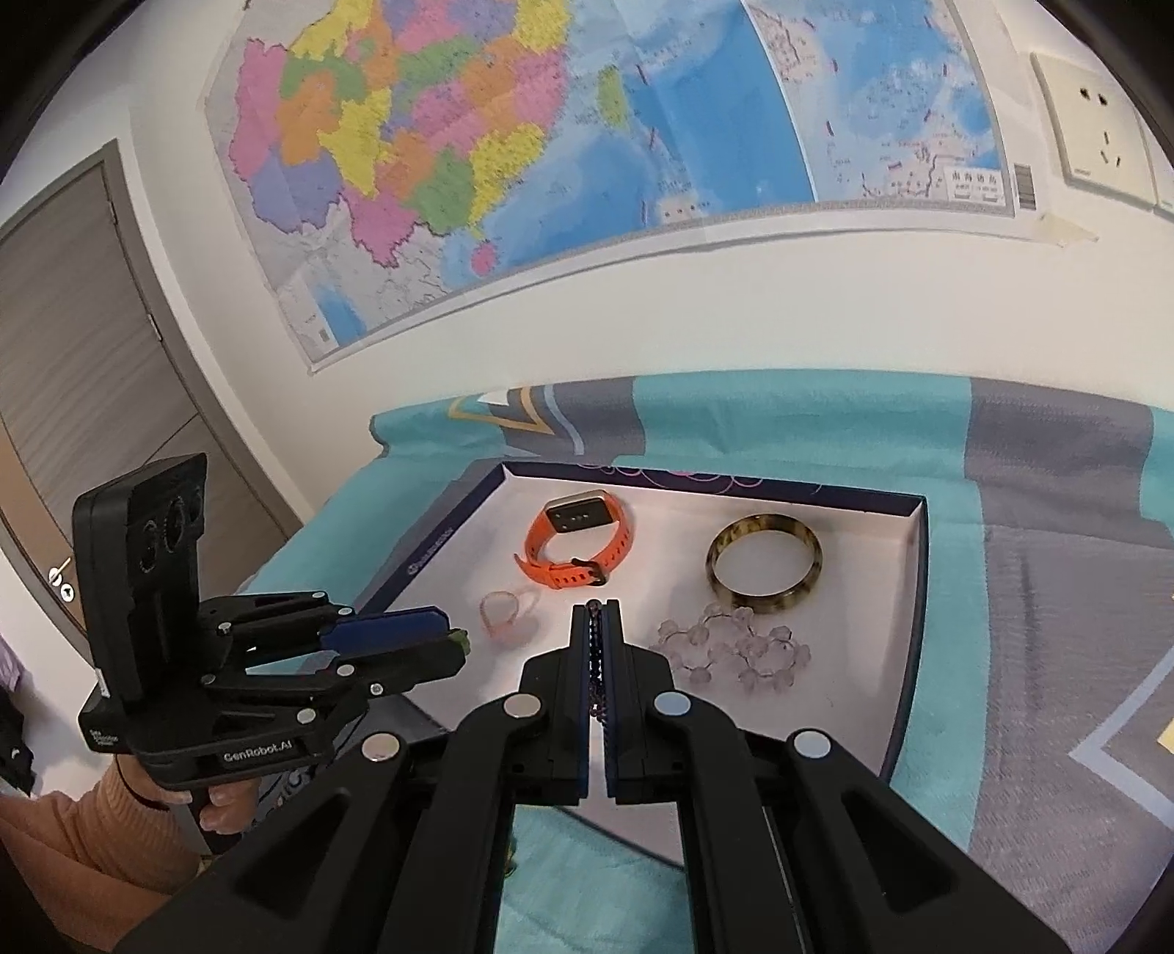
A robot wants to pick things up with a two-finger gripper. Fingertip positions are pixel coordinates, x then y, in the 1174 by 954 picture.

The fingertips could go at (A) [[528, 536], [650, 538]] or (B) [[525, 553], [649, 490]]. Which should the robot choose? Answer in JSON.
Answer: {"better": "A", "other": "blocked"}

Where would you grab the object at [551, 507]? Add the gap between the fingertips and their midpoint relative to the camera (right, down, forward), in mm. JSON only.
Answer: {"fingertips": [[511, 583], [639, 514]], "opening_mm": 90, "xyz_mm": [-9, 26, 275]}

